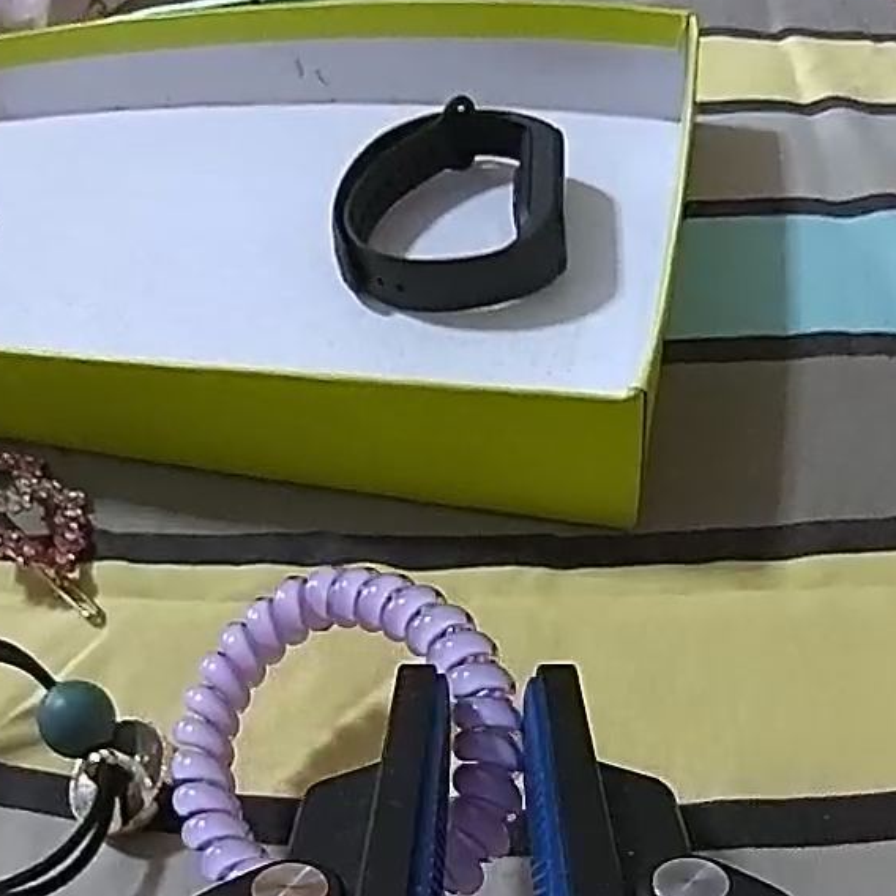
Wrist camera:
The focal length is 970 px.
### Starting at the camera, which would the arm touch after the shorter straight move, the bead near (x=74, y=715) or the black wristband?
The bead.

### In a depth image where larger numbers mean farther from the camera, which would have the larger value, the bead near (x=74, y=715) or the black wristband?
The black wristband.

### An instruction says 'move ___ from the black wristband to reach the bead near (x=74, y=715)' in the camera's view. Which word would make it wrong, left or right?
Right.

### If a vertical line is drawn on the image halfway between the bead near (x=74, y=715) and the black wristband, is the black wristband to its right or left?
Right.

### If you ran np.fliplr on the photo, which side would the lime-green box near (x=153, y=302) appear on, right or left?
Right.

